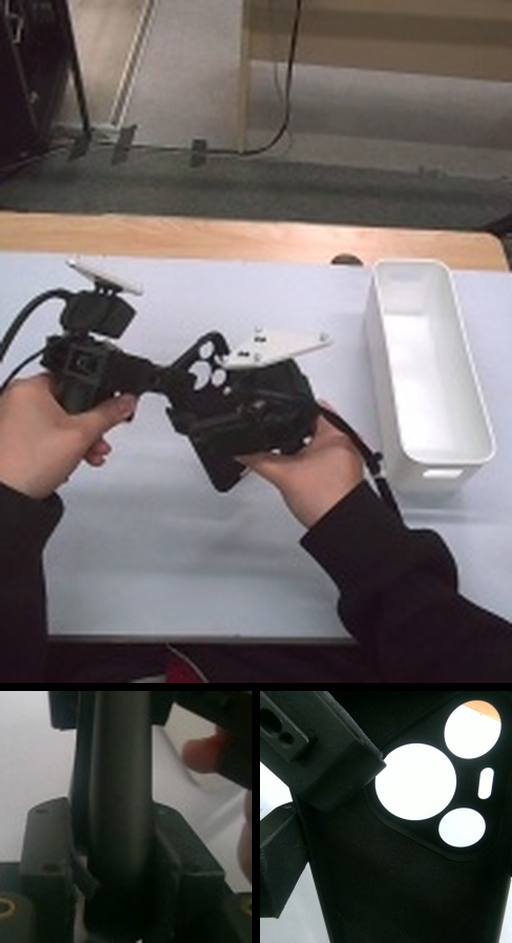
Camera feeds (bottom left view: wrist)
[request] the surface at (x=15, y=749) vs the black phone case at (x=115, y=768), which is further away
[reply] The surface at (x=15, y=749).
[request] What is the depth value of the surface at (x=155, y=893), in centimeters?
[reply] 9.0 cm.
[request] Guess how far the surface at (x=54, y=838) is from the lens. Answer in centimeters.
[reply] 9.4 cm.
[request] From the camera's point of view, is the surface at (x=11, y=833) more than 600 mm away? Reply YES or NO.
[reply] NO.
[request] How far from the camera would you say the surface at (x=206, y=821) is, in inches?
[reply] 14.5 in.
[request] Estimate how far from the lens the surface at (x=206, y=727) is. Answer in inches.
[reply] 13.3 in.
